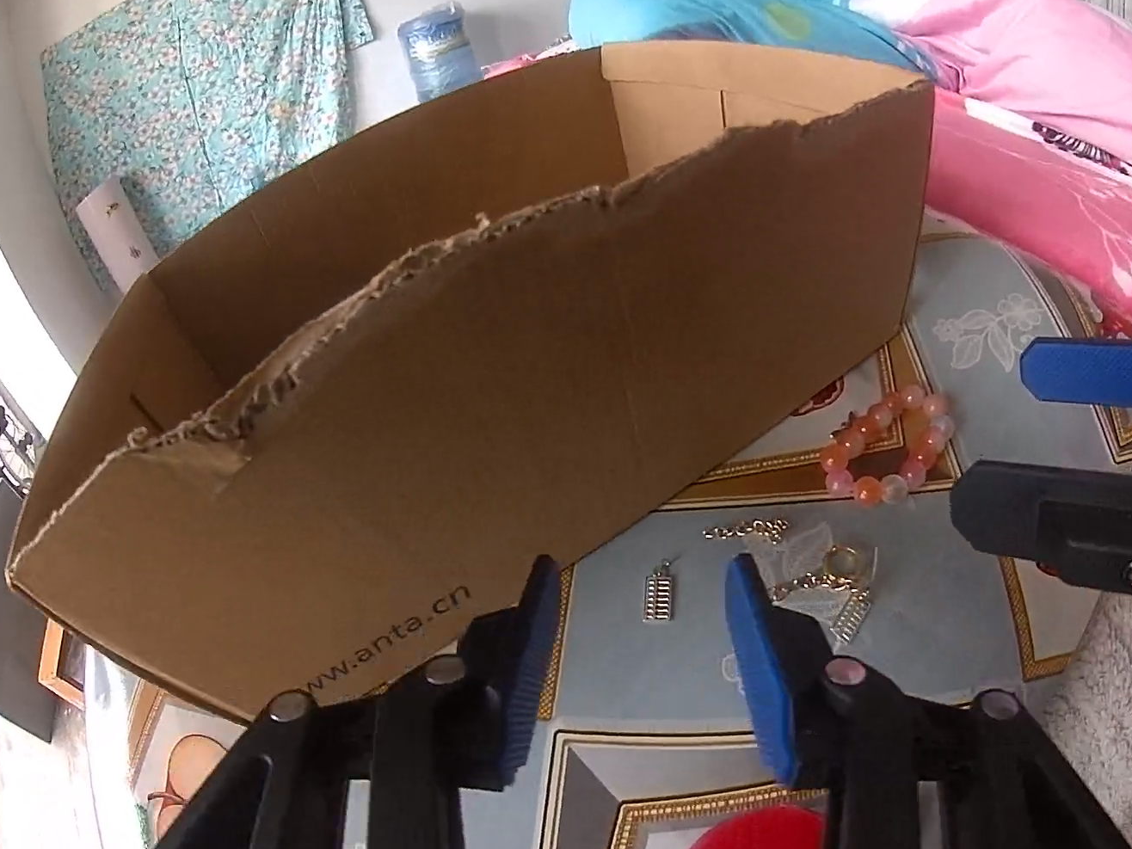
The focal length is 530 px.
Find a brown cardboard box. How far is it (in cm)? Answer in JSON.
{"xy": [507, 383], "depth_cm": 10.5}
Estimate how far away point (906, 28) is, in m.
0.39
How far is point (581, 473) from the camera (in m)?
0.14
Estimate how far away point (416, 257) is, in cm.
7.8
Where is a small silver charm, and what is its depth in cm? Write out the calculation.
Location: (661, 599)
Endpoints: (658, 621), (660, 560)
Size in the image = sqrt((660 - 658)**2 + (621 - 560)**2) = 61 px
Physical size ~ 1.9 cm
Distance from the camera = focal length * physical size / size in the image = 530 * 1.9 / 61 = 16.5 cm
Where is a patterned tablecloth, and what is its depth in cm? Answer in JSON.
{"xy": [652, 692], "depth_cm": 13.3}
